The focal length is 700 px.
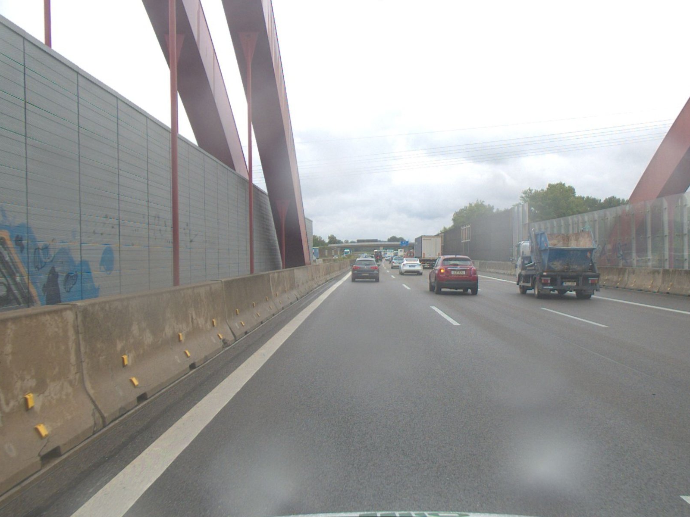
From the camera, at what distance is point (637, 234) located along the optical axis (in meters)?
37.2

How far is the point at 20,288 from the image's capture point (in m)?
10.3

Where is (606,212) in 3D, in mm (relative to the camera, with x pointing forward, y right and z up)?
(39839, 15214, 2548)

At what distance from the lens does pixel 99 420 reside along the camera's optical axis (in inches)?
229

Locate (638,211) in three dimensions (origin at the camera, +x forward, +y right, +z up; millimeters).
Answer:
(36727, 15770, 2398)

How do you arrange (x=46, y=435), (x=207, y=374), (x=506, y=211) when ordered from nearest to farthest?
(x=46, y=435) → (x=207, y=374) → (x=506, y=211)

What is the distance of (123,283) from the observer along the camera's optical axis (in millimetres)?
14673

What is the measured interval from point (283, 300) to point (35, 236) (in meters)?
9.15

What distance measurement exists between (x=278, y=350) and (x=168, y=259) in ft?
24.9

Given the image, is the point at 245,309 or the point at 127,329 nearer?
the point at 127,329

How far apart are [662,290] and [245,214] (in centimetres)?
1806

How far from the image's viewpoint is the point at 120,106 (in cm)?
1467

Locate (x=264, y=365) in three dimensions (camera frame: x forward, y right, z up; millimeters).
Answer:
(9814, -1129, -1429)

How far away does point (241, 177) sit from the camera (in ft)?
95.3

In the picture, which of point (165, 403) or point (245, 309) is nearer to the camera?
point (165, 403)

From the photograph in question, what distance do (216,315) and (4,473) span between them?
6759 mm

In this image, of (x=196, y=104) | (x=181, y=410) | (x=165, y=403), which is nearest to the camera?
(x=181, y=410)

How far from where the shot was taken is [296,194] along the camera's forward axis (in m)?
34.0

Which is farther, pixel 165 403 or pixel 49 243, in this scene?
pixel 49 243

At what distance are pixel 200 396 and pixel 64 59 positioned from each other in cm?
711

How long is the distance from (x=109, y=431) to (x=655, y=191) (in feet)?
111

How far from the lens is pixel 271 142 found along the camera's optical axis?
3029 centimetres

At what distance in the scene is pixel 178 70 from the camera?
14.5m
